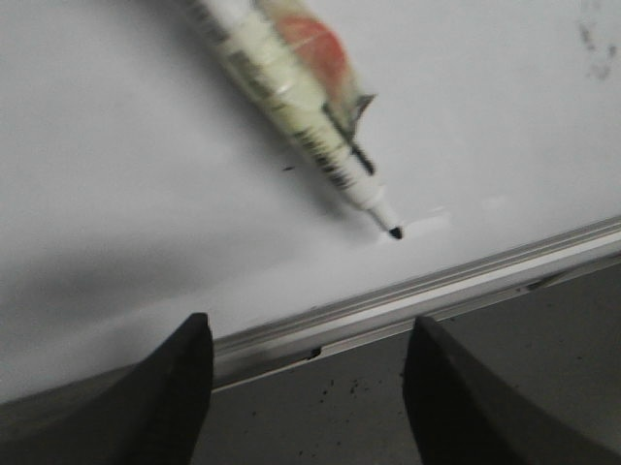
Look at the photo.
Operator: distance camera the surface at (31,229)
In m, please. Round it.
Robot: The camera is 0.15 metres from the surface at (31,229).
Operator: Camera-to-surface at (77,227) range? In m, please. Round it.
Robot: Maybe 0.15 metres.
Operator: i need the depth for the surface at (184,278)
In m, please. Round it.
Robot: Estimated at 0.17 metres.
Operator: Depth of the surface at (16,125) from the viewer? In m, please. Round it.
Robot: I'd estimate 0.13 metres.
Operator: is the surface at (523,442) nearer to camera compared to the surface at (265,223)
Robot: yes
